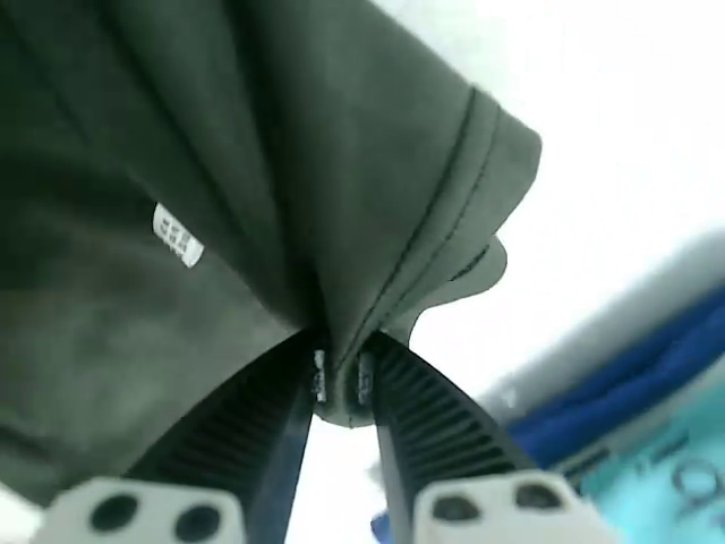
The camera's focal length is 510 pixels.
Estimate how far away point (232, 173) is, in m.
0.140
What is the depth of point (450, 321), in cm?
17.2
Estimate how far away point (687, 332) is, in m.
0.153
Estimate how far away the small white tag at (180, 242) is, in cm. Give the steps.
Physical span ≈ 1.9 cm
Opposite edges: (153, 214), (198, 260)
Apparent span = sqrt((198 - 153)^2 + (260 - 214)^2) = 64 px
Depth = focal length * physical span / apparent span = 510 * 1.9 / 64 = 15.1 cm
